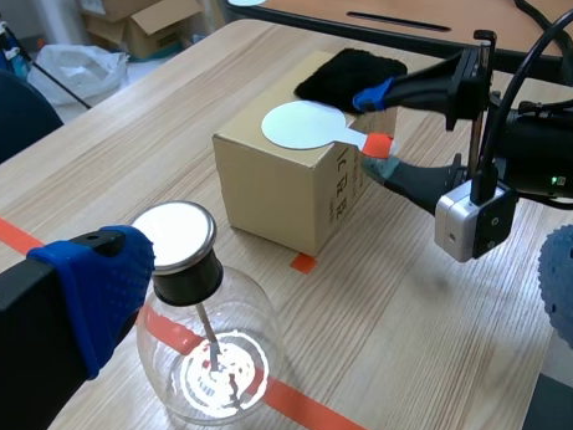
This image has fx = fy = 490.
Q1. Find the depth of the point at <293, 260>. Measure in mm.
A1. The camera is 433 mm from the point at <293, 260>.

Q2. How far is the flask at pixel <213, 354> from where the picture was taken? Measure in mm.
A2. It's about 292 mm away.

Q3. What's the range from the camera to the point at <420, 348>? Measure in mm.
A3. That's 363 mm.

Q4. In the actual world, the flask at pixel <213, 354> is how far from the point at <384, 282>? Measure in mm.
A4. 175 mm or so.

Q5. The point at <36, 168> is less than 300 mm from camera, true? Answer yes or no.
A5. No.

Q6. Depth of the point at <384, 282> from the viewer? Measure in mm.
A6. I'd say 409 mm.

Q7. Can you tell how far the point at <203, 14> is from the camera? Measure in mm.
A7. Roughly 2312 mm from the viewpoint.

Q8. Which is closer to the camera if you compare the point at <87, 35> and the point at <537, 414>?
A8. The point at <537, 414> is the nearer one.

